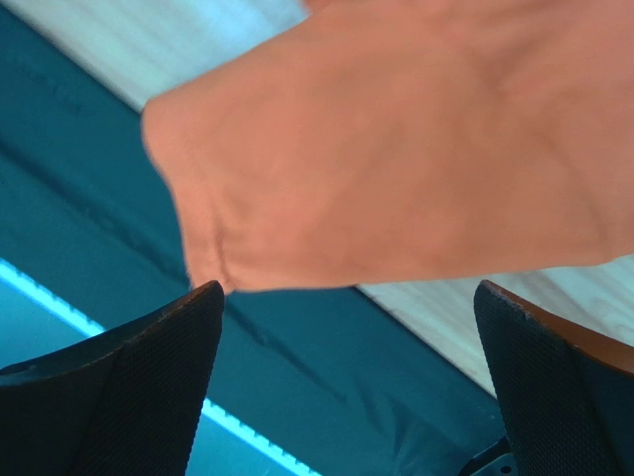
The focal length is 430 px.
is the point at (342, 279) closer than 0.1 metres to the camera
Answer yes or no.
=> no
Of the two, the point at (317, 441) and the point at (337, 55), which is closest to the camera? Answer in a sentence.
=> The point at (337, 55) is nearer.
So which is further, the point at (490, 24) or the point at (379, 283)? Answer in a sentence.
=> The point at (379, 283) is further away.
Is the point at (197, 80) less than 0.087 metres from the camera? Answer yes or no.
=> no
